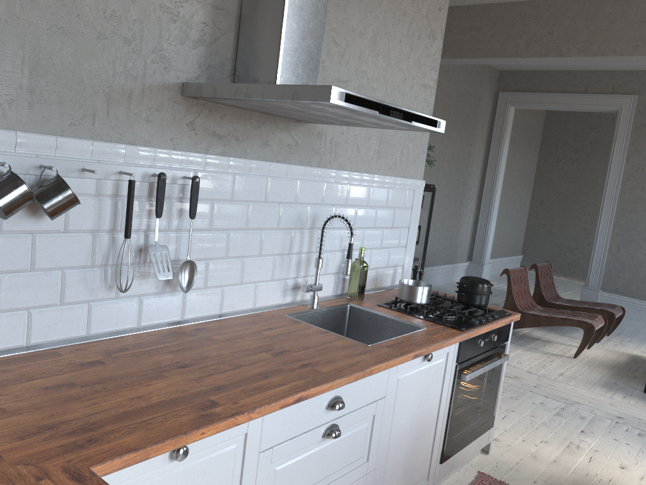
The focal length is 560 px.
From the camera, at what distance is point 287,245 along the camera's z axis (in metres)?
2.59

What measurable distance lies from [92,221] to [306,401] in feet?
2.98

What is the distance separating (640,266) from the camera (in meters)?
7.50

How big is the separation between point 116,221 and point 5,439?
840 mm

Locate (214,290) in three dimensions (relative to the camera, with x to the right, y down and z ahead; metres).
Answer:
(-0.54, 0.20, 2.30)

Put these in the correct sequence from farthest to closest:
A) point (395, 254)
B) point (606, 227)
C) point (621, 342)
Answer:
point (606, 227), point (621, 342), point (395, 254)

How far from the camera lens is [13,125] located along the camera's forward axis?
1.64m

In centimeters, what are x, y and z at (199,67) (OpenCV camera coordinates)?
(-55, -66, 210)

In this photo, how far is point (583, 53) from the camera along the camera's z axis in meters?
4.99

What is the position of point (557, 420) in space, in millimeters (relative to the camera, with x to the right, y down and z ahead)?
(1457, 1231, 3872)

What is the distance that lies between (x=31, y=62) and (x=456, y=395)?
7.14ft

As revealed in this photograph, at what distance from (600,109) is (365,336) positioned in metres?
6.45

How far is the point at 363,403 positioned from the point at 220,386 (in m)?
0.60

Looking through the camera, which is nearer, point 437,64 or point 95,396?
point 95,396

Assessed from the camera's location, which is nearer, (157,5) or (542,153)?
(157,5)

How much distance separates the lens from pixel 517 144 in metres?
9.73

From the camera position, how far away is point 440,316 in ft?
9.09

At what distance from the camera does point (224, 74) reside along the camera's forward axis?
2193mm

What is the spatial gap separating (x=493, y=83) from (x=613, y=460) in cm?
640

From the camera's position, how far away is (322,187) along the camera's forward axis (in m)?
2.71

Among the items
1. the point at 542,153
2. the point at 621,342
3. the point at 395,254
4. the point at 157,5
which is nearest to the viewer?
the point at 157,5

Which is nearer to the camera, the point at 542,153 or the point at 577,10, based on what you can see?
the point at 577,10

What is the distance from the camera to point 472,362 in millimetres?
2744
